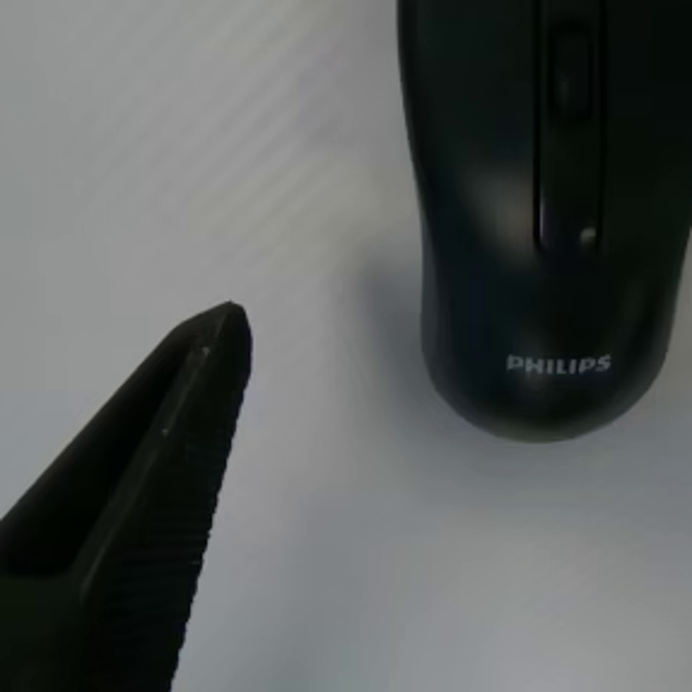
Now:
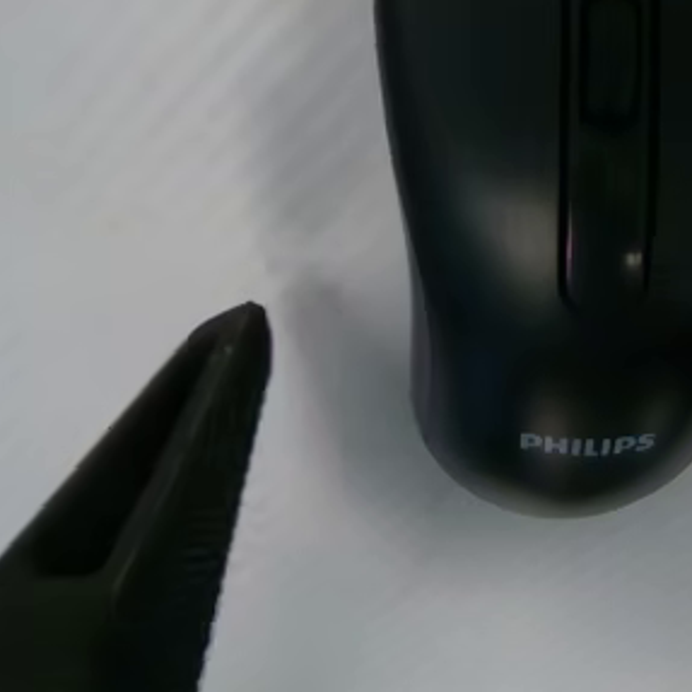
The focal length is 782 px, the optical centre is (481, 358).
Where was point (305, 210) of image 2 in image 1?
[329, 205]
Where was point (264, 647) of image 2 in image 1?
[295, 579]
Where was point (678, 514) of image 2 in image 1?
[638, 452]
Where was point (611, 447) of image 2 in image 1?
[576, 366]
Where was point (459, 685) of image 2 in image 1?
[460, 611]
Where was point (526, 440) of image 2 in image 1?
[512, 361]
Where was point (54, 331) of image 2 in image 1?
[129, 308]
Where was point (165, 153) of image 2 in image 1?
[221, 162]
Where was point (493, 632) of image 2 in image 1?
[488, 561]
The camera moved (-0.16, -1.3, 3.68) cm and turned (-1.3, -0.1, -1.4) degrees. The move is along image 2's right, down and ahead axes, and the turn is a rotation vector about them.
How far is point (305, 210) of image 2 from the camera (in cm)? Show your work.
Match in image 1: (329, 205)
Lens distortion: small
Without the rotation = (329, 205) rotated by (1.3, 0.1, 1.4) degrees = (334, 183)
Disparity in x = 334 - 305 = 29 px
Pixels from centre = 334 - 481 = -147 px
Depth = (focal length × move right - pixels from centre × move ahead) / disparity = (782 × (-0.16) - (-147) × 3.68) / 29 = (-125.12 - (-540.96)) / 29 = 415.84 / 29 = 14.3 cm
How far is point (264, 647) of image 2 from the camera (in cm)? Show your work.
Match in image 1: (295, 579)
Lens distortion: small
Without the rotation = (295, 579) rotated by (1.3, 0.1, 1.4) degrees = (292, 555)
Disparity in y = 555 - 647 = -92 px
Pixels from centre = 555 - 358 = 197 px
Depth = (focal length × move down - pixels from centre × move ahead) / disparity = (782 × (-1.3) - 197 × 3.68) / (-92) = (-1016.6 - 724.96) / (-92) = -1741.56 / (-92) = 18.9 cm
